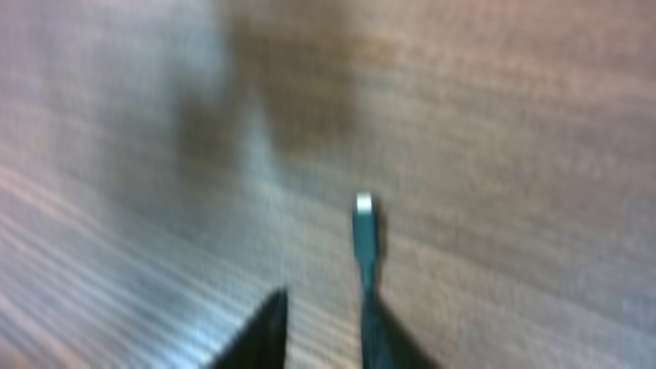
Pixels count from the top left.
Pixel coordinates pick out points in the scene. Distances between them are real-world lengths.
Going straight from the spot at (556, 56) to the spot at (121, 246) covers 25.1 cm.
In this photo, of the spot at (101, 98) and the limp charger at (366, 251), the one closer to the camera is the limp charger at (366, 251).
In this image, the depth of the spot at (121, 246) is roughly 20.0 cm.
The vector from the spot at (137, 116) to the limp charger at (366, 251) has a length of 16.6 cm.
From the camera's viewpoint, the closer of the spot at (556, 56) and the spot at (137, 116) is the spot at (556, 56).
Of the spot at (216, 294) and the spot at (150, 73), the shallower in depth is the spot at (216, 294).
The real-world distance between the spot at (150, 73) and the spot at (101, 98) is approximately 4.1 cm.
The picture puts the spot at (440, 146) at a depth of 15.6 cm.
